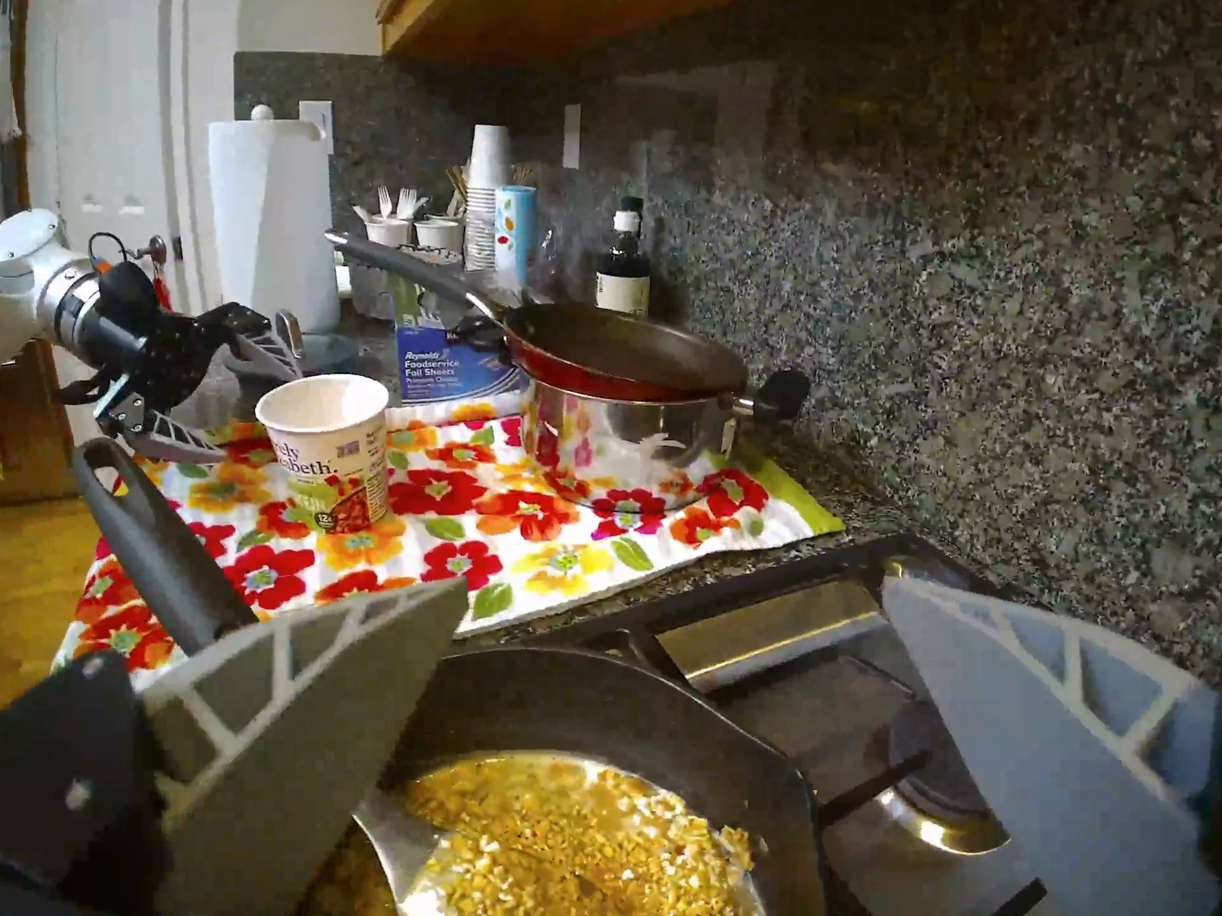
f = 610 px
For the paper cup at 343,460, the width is 7.2 centimetres.
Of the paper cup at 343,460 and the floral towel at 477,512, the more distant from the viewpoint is the floral towel.
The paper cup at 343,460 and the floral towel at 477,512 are 11.0 centimetres apart.
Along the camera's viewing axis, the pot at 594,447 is 46.6 centimetres out.
